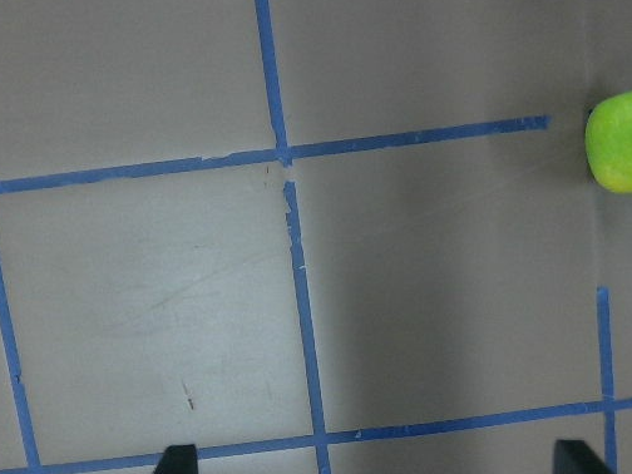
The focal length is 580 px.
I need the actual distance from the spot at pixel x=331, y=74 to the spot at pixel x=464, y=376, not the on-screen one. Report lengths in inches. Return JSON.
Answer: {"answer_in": 10}
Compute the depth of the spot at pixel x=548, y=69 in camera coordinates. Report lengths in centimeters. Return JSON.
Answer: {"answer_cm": 44}
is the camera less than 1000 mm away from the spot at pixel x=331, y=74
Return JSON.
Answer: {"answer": true}
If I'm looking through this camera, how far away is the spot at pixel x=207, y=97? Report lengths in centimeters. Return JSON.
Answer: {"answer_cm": 45}
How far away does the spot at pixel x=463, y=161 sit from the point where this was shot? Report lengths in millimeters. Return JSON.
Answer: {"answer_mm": 450}
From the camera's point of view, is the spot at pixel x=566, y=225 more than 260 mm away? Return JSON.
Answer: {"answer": true}
